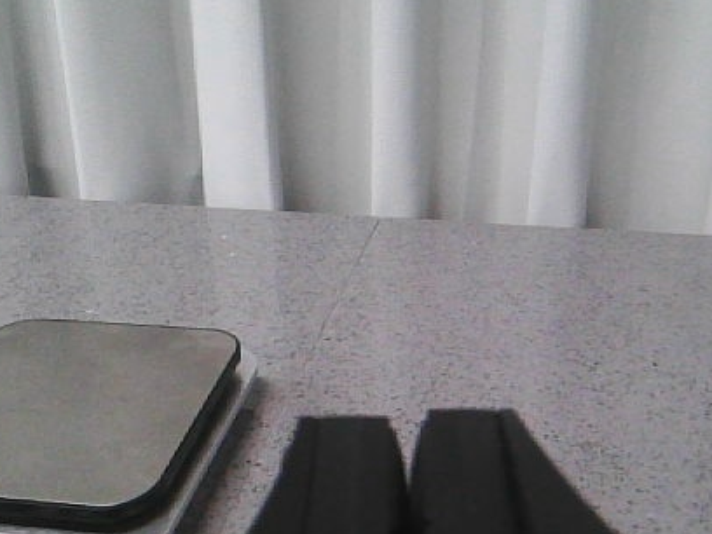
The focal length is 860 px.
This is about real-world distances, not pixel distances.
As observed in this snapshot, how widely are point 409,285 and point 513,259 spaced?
0.299 ft

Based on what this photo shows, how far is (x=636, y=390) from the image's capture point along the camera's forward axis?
0.474m

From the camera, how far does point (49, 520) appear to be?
349mm

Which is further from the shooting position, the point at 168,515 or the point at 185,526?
the point at 185,526

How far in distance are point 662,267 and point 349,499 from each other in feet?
1.889

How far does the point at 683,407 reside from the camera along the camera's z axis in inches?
17.98

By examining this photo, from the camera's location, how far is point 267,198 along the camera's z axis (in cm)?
73.7

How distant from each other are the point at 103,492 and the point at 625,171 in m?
0.497

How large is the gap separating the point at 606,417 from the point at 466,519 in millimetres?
385

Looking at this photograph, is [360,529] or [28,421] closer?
[360,529]

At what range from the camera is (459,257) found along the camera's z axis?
2.112 feet

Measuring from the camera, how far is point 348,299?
0.583 metres

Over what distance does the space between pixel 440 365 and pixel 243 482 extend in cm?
14.4

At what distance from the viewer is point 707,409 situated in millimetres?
456

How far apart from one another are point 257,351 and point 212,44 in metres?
0.293

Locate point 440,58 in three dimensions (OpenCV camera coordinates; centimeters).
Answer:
(6.7, -16.6, 67.8)

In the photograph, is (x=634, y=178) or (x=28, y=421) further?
(x=634, y=178)

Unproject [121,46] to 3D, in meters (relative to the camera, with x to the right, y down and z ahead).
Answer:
(-0.195, -0.184, 0.722)

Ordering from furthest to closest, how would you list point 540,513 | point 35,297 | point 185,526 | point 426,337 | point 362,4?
point 362,4, point 35,297, point 426,337, point 185,526, point 540,513

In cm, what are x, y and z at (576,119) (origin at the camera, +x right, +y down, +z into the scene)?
(17.2, -11.5, 66.3)

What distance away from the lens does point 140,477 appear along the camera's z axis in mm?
360

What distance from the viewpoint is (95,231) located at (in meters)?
0.702

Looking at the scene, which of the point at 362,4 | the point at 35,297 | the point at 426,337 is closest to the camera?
the point at 426,337
